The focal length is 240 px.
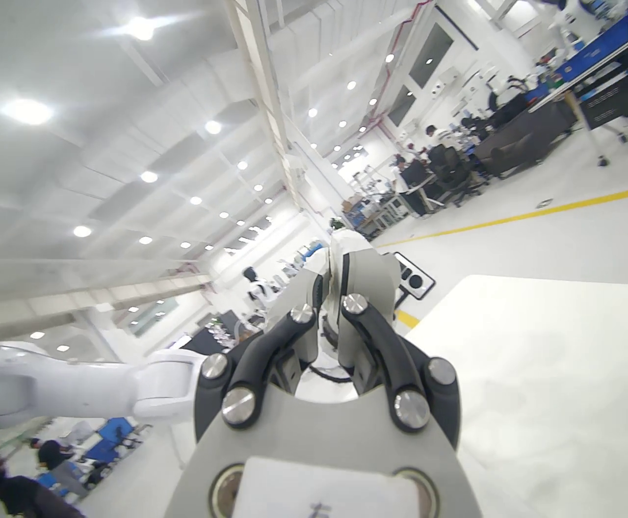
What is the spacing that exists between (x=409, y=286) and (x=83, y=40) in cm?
332.6

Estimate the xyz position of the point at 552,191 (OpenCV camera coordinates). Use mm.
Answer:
(2192, -488, 2091)

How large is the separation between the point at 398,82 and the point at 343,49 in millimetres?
2538

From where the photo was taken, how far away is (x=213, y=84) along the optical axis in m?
3.087

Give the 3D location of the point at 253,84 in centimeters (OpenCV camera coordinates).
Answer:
(-95.7, -241.2, 349.7)

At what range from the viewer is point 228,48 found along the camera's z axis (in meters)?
2.863

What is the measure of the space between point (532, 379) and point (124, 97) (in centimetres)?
377.8

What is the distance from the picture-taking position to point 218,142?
4.037 m

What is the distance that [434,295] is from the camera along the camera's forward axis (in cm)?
214.3

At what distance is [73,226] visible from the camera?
3.243 metres

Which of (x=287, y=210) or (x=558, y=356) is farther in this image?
(x=287, y=210)

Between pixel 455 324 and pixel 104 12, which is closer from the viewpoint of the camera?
pixel 455 324

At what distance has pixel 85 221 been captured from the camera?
10.887ft

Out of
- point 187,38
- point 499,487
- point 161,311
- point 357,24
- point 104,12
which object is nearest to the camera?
point 499,487

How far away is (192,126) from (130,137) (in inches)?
32.73

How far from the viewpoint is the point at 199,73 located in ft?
9.318

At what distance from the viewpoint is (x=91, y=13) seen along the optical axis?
5.737ft

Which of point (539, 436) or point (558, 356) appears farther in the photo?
point (558, 356)

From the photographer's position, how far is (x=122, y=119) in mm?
2657

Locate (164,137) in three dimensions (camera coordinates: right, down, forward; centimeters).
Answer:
(-214.4, -149.3, 320.3)

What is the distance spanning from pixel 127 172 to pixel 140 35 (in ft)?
5.824

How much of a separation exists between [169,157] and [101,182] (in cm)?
98.5

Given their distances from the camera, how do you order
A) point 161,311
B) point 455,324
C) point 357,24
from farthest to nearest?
point 161,311 > point 357,24 > point 455,324
